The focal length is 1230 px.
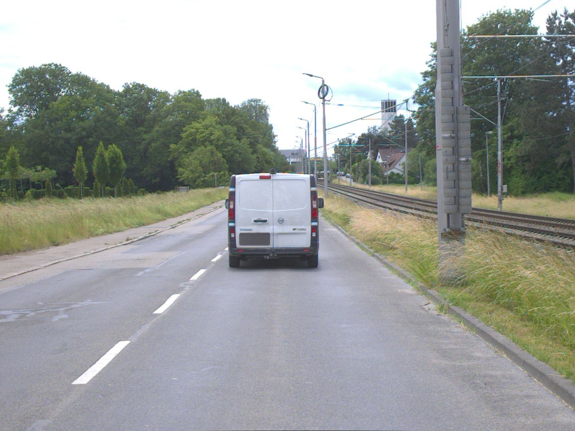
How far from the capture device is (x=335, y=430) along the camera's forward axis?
819 centimetres

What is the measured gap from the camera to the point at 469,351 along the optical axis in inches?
482

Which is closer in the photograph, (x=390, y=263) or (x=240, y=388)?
(x=240, y=388)

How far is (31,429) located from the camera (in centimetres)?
826

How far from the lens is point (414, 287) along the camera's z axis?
20.7 metres

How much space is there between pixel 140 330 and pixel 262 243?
9.75 m

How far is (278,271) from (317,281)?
2.55m

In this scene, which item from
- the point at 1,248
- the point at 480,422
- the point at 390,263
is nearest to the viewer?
the point at 480,422

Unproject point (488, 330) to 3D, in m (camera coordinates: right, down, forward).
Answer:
(2.21, 1.25, 13.48)

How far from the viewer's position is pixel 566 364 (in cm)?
1036

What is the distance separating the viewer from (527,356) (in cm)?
1115

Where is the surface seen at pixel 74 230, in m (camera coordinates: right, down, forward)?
(-7.17, 0.48, 41.63)

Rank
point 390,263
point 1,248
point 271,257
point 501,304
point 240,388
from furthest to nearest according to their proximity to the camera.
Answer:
point 1,248 → point 390,263 → point 271,257 → point 501,304 → point 240,388

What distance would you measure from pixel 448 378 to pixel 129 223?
43.2 metres

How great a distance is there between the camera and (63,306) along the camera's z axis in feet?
58.9

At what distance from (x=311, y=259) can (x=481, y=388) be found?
14057 millimetres

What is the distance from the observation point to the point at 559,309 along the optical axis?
39.8 feet

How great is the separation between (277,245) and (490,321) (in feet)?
33.9

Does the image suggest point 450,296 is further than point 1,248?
No

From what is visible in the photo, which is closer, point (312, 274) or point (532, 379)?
point (532, 379)

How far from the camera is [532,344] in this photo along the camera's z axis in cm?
1183

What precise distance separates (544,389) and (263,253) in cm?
1440

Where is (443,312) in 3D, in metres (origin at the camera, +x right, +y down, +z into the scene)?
(2.07, 1.28, 16.34)
